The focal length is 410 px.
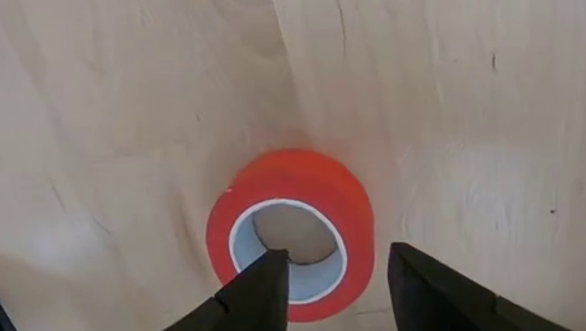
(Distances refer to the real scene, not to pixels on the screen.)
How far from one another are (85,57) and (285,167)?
0.086 meters

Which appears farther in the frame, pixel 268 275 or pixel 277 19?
pixel 277 19

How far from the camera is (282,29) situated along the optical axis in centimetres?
13.7

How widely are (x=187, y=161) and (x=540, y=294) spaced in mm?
141

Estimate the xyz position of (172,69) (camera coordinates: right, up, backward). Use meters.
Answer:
(-0.043, 0.034, -0.149)

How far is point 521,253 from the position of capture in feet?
0.468

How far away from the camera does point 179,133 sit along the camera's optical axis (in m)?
0.156

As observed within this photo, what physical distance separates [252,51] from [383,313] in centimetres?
11.3

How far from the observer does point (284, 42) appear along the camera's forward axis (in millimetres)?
138

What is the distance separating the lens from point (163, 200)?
167 millimetres

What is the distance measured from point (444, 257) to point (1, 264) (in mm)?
206

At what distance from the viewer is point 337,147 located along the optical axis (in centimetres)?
14.5

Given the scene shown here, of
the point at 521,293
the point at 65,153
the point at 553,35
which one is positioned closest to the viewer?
the point at 553,35

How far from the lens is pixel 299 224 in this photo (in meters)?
0.157

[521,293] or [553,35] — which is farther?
[521,293]

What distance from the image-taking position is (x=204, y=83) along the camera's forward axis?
14.8 centimetres

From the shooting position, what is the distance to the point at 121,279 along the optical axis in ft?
0.608

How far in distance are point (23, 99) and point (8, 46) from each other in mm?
20

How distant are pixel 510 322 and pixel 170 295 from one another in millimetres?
154

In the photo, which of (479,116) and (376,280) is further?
(376,280)

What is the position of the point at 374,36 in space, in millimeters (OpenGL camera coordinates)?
(26, 41, -131)

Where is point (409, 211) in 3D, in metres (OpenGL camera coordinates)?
(0.042, -0.017, -0.147)

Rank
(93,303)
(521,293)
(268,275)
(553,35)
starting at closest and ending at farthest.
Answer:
(268,275) → (553,35) → (521,293) → (93,303)
